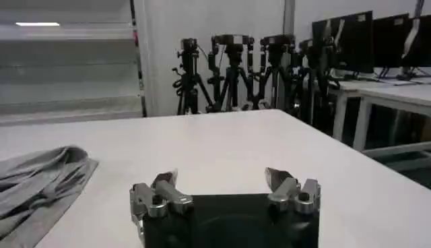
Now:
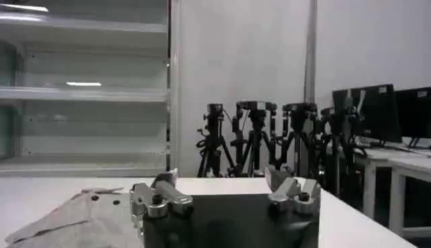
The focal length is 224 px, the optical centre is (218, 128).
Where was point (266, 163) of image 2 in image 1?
[244, 99]
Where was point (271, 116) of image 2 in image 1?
[248, 51]
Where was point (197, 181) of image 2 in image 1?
[177, 120]
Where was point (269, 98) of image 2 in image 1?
[246, 31]
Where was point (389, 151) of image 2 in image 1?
[361, 82]
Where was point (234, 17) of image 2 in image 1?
out of view
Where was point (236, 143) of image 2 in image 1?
[213, 81]
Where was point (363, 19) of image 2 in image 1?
out of view
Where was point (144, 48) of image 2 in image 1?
out of view
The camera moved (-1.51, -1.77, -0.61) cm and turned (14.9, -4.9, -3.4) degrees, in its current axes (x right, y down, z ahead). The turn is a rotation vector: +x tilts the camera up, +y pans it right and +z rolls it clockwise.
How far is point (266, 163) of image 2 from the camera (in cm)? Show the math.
Same point in image 1: (244, 99)
Lens distortion: small
With the camera's turn undone = (244, 99) rotated by (-14.9, 4.9, 3.4) degrees = (264, 160)
Shift in y = 160 - 163 = -3 px, too small to triangulate
Depth ≈ 143.5 cm
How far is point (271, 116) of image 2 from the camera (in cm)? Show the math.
Same point in image 1: (248, 51)
Lens distortion: small
With the camera's turn undone = (248, 51) rotated by (-14.9, 4.9, 3.4) degrees = (268, 114)
Shift in x = 268 - 271 = -3 px, too small to triangulate
Depth ≈ 142.3 cm
